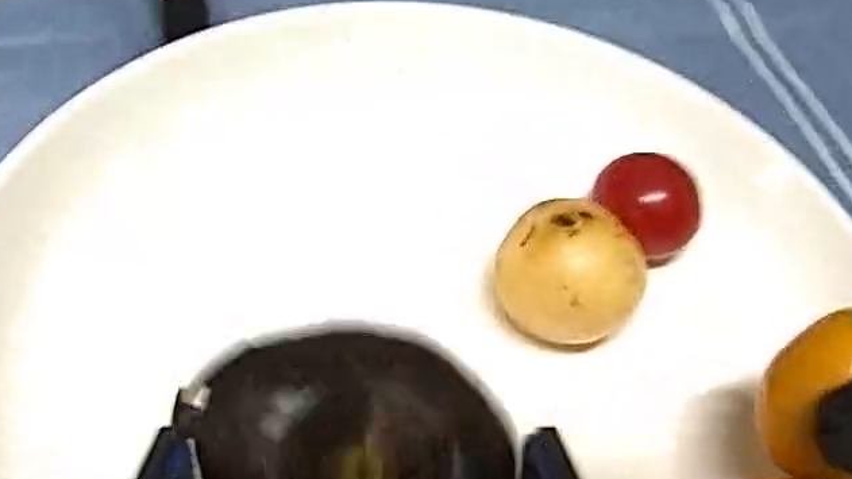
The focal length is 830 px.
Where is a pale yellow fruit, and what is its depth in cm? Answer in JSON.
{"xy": [566, 262], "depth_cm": 19.0}
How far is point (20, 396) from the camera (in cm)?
17.8
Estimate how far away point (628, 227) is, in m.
0.218
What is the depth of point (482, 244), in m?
0.230
